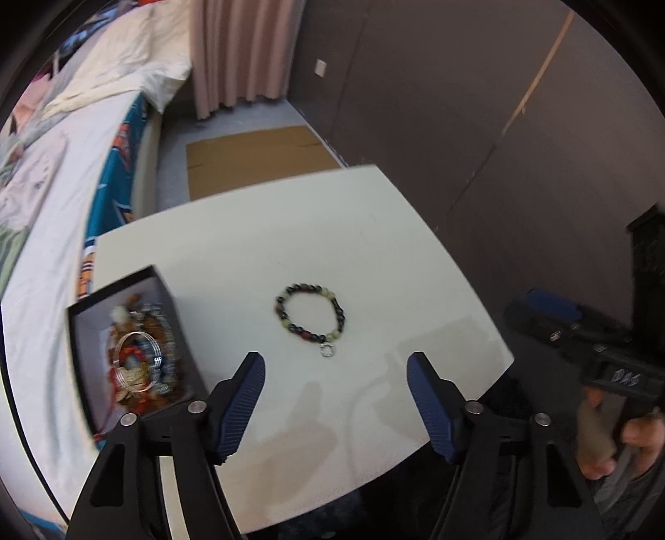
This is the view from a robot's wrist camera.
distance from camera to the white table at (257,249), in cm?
27.1 centimeters
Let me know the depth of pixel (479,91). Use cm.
43.0 centimeters
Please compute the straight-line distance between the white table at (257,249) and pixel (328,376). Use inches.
6.1 inches
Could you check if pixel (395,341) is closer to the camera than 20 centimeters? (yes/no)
no
